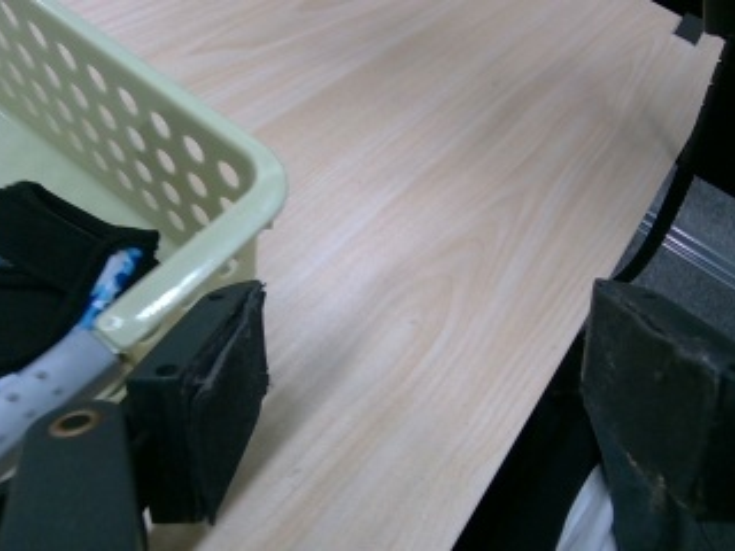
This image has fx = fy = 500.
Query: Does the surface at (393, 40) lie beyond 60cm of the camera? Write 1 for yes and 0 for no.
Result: 0
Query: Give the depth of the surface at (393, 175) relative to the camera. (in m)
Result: About 0.263m
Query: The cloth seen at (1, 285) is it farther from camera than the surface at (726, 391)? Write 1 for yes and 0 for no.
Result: 1
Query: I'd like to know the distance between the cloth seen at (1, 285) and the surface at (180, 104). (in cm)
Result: About 9.0cm
